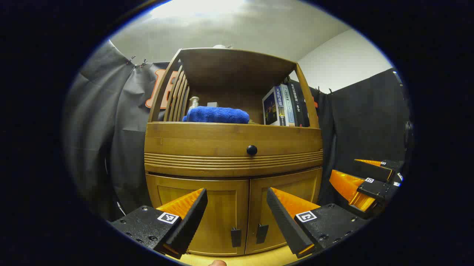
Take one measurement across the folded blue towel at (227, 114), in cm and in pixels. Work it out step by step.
Physical size ≈ 17.5 cm
Endpoints: (187, 113), (249, 116)
Size in pixels = √((249 − 187)² + (116 − 113)²) = 62 px
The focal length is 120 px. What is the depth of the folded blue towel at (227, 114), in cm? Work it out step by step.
Distance = focal length × physical size ÷ size in pixels = 120 × 17.5 ÷ 62 = 33.9 cm
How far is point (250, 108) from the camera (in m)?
0.696
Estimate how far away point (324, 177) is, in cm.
50.1
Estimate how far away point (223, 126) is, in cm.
27.0
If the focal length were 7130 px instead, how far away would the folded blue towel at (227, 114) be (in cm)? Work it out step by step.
Distance = focal length × physical size ÷ size in pixels = 7130 × 17.5 ÷ 62 = 2012.5 cm
